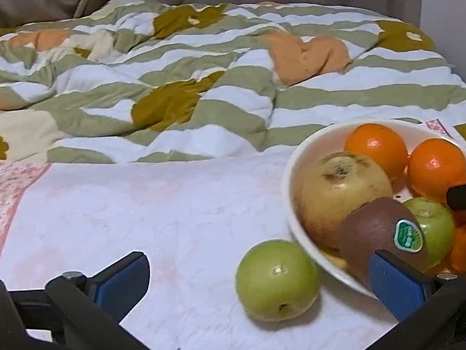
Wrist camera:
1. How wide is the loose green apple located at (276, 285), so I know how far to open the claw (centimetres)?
5.4
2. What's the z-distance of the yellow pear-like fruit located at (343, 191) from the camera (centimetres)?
25.3
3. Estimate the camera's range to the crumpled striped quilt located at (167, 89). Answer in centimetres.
76.1
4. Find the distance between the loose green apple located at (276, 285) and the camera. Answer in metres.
0.225
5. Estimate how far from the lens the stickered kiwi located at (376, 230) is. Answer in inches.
8.5
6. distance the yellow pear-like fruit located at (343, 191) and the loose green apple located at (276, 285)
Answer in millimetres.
78
